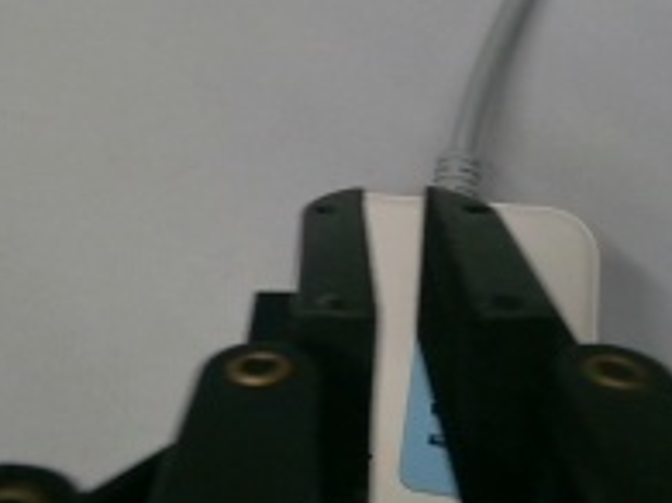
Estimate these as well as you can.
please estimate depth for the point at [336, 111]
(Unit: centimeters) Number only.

22.4

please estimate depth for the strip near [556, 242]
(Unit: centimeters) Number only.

17.0

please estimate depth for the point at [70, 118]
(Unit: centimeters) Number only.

24.3

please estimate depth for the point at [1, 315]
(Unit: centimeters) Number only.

22.4

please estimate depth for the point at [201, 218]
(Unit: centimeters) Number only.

22.1

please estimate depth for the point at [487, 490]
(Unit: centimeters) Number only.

7.8

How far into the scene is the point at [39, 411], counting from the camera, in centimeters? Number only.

21.2

